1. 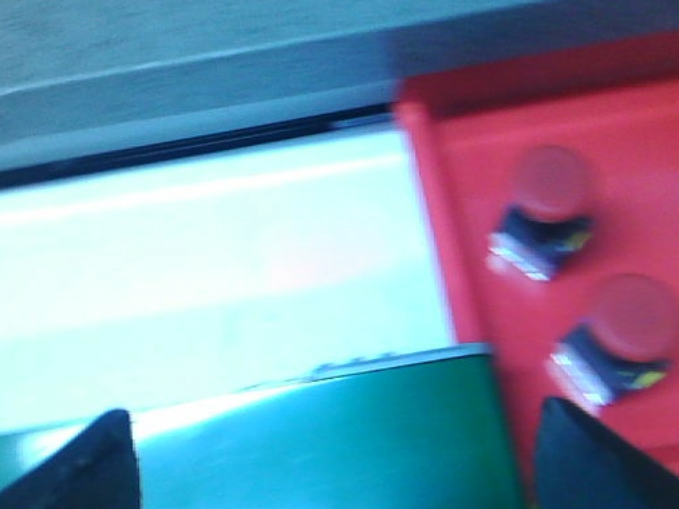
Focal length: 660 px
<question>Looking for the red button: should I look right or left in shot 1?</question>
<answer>Right.</answer>
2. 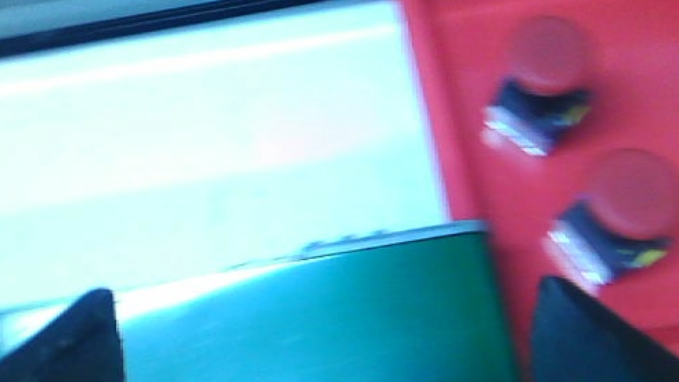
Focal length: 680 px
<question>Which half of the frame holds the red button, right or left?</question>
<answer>Right.</answer>
